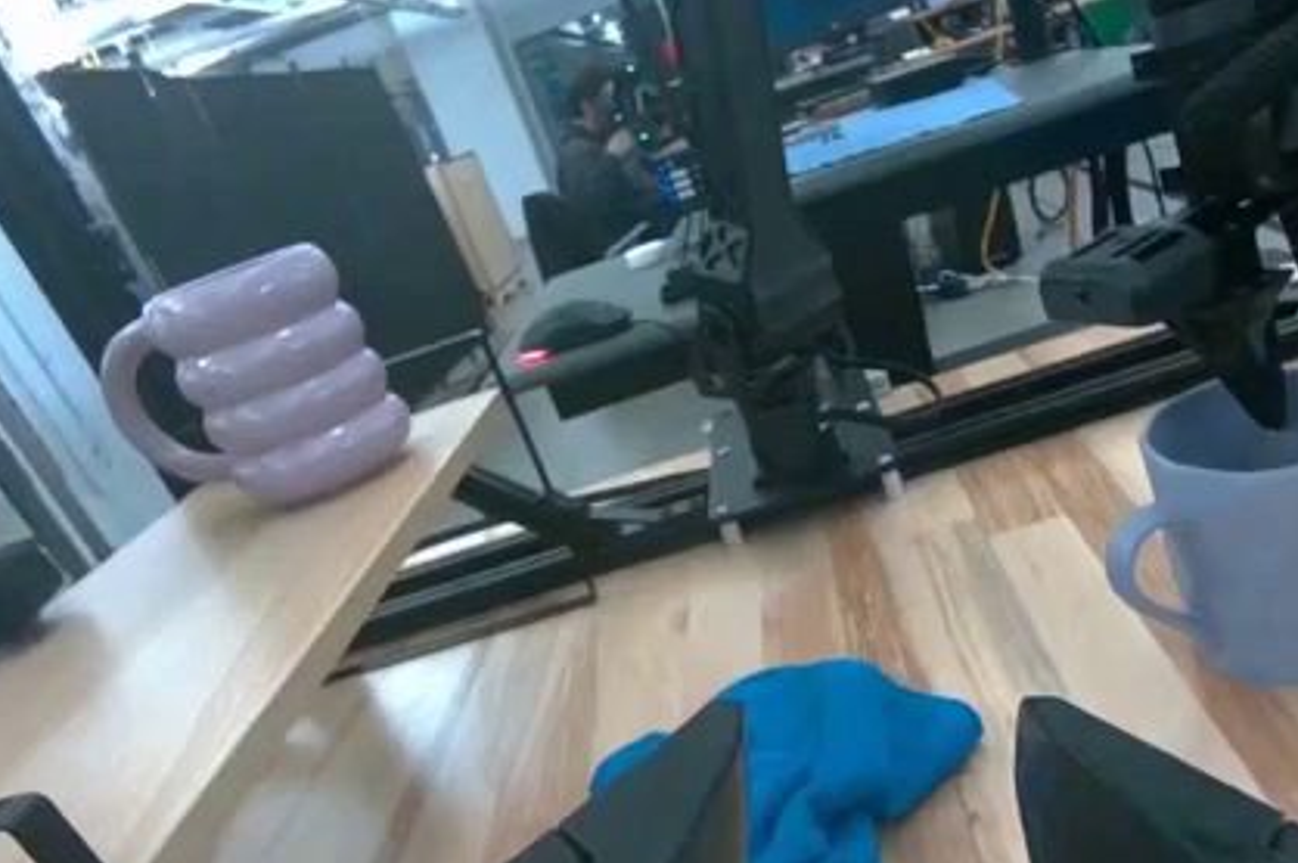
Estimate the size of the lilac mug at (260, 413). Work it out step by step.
Actual span ≈ 10.5 cm
Edges: (193, 284), (306, 501)
Span in pixels = √((306 − 193)² + (501 − 284)²) = 245 px
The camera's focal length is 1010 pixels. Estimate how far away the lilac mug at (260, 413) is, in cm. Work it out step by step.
Distance from the camera = focal length × actual span / span in pixels = 1010 × 10.5 / 245 = 43.3 cm
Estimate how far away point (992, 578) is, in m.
0.52
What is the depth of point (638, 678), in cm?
54.5
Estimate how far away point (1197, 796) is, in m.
0.08
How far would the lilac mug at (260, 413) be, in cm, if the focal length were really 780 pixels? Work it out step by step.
Distance from the camera = focal length × actual span / span in pixels = 780 × 10.5 / 245 = 33.4 cm
